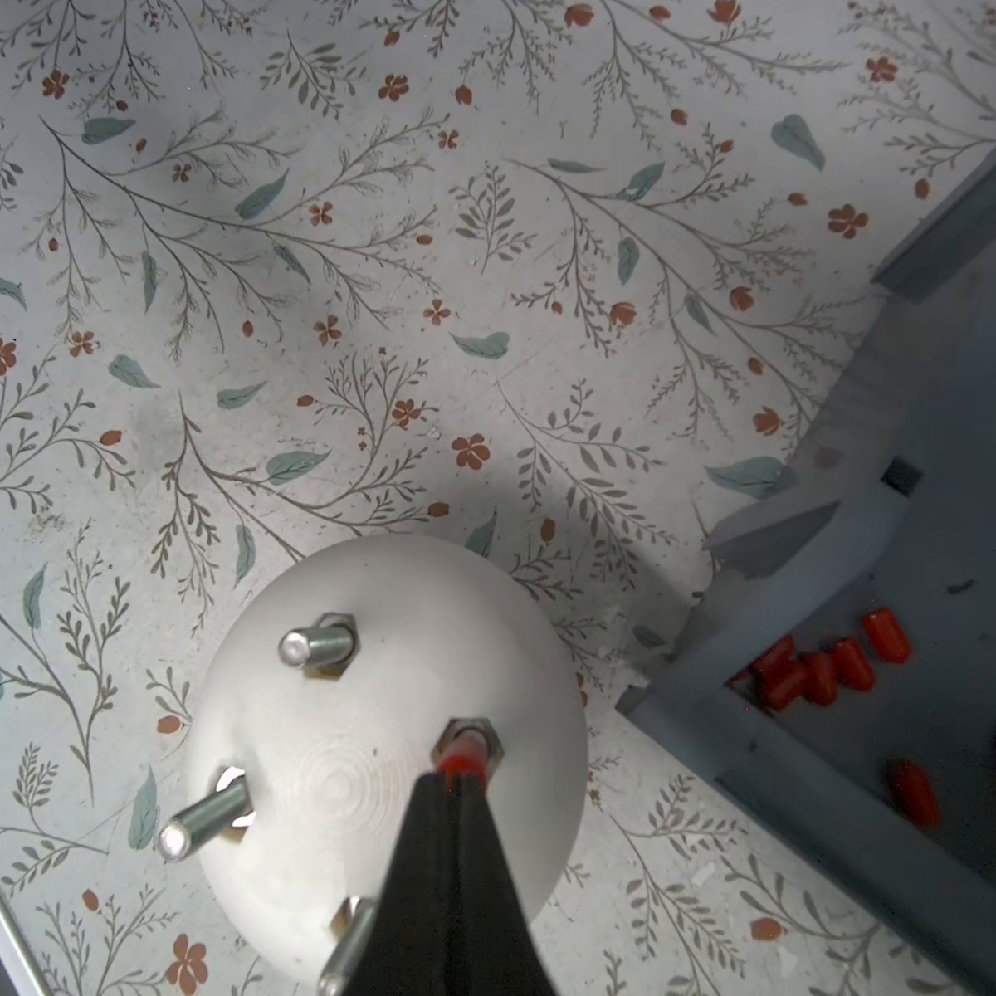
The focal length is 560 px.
fingers to the spare screw protection sleeves near [819, 678] forward along the approach axis:
9.7 centimeters
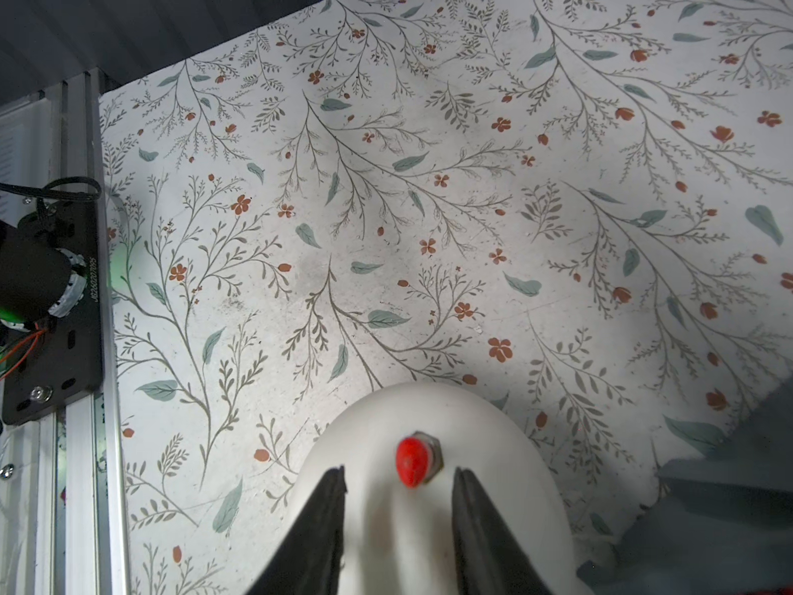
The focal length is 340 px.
fingers to the red sleeve near [411, 462] forward along the approach axis:
0.8 centimeters
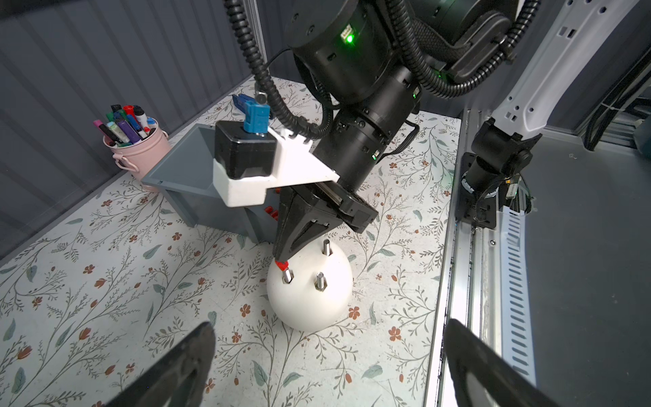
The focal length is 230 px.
fingers to the short silvery metal protruding screws near [287, 275] forward along the approach axis:
13.8 centimeters
